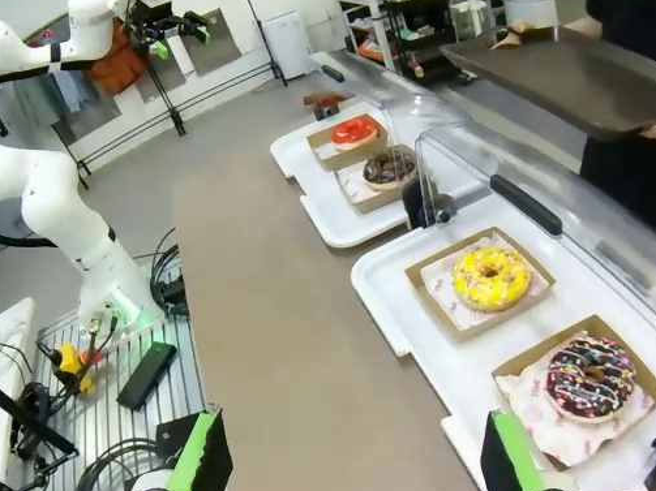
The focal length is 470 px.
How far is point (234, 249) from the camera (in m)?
0.81
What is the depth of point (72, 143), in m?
3.66
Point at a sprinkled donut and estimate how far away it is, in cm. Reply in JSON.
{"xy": [590, 383], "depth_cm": 40.7}
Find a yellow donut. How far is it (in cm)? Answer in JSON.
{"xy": [492, 278], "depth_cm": 54.8}
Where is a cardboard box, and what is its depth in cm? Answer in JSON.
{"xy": [459, 334], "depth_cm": 53.1}
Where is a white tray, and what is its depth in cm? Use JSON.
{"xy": [457, 369], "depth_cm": 51.2}
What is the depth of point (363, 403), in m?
0.53
